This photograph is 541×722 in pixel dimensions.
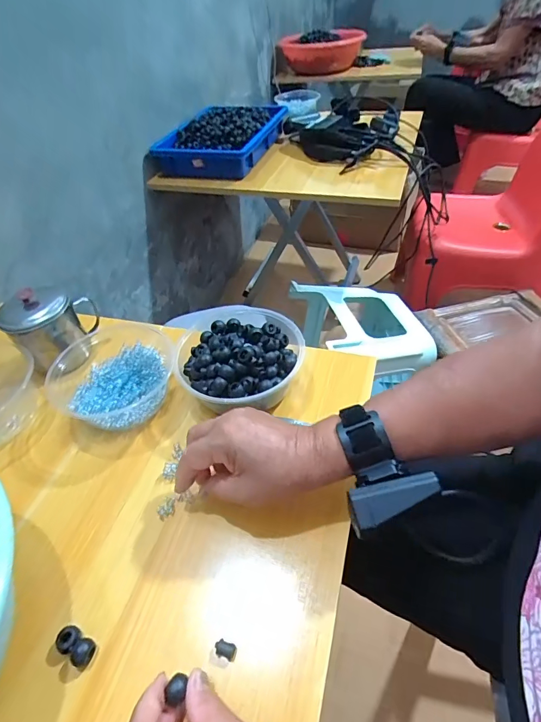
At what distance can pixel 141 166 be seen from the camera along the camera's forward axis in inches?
36.91

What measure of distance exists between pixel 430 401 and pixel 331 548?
0.152 metres

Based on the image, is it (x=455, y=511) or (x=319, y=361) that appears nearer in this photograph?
(x=455, y=511)

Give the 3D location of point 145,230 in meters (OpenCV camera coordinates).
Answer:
(-0.326, -0.341, 1.026)

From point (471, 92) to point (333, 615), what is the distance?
71.54 inches

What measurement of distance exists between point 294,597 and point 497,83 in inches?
70.14

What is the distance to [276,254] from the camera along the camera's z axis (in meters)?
1.331

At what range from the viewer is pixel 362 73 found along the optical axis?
5.051 ft

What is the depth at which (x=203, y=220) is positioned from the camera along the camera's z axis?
50.54 inches

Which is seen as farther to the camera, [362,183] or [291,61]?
[291,61]

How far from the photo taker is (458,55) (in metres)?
1.397

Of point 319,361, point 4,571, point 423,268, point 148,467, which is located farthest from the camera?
point 423,268

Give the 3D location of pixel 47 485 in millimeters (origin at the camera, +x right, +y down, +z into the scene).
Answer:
(-228, 127, 401)

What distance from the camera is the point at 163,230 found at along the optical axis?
1090mm

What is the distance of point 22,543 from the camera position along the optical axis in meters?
0.363

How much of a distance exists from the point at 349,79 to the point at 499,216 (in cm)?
84.4

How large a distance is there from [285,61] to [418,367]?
139.3 cm

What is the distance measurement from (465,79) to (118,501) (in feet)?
6.254

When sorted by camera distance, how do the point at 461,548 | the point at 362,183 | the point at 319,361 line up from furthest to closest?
the point at 362,183 > the point at 319,361 > the point at 461,548

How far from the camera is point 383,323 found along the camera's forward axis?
1.020 metres

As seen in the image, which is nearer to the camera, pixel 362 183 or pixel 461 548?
pixel 461 548

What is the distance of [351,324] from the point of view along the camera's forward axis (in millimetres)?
826

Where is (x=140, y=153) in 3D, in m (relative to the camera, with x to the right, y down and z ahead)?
(-0.309, -0.491, 0.933)
